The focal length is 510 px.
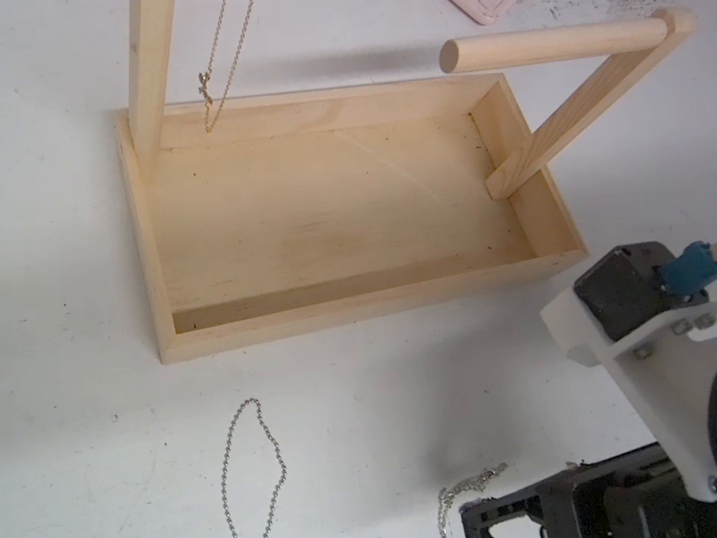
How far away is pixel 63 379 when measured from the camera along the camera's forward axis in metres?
0.26

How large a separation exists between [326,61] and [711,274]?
0.30 metres

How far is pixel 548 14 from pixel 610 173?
166 millimetres

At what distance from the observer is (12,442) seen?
237 mm

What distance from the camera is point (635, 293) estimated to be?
0.24 m

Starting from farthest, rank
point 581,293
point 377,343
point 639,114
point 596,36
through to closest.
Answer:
point 639,114 > point 377,343 > point 596,36 > point 581,293

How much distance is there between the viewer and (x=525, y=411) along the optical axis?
383 millimetres

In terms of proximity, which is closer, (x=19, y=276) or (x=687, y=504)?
(x=687, y=504)

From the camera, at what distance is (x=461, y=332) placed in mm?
387

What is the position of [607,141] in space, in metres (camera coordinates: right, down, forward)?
(0.203, -0.101, 0.530)

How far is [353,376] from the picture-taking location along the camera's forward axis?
0.34m

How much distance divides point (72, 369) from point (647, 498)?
0.898ft

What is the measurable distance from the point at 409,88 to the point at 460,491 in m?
0.26

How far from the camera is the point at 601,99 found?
36.3 cm

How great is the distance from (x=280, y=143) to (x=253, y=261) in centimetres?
9.5

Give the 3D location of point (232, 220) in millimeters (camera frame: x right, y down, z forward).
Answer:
(-88, -31, 344)

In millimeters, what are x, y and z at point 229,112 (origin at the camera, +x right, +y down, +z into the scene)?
(-89, -99, 342)

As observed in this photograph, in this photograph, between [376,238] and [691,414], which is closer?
[691,414]

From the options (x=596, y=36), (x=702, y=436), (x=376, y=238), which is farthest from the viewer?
(x=376, y=238)

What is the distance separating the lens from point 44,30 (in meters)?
0.34

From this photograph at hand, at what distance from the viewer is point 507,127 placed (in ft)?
1.46

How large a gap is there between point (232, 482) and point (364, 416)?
9.4 centimetres

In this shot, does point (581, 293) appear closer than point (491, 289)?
Yes
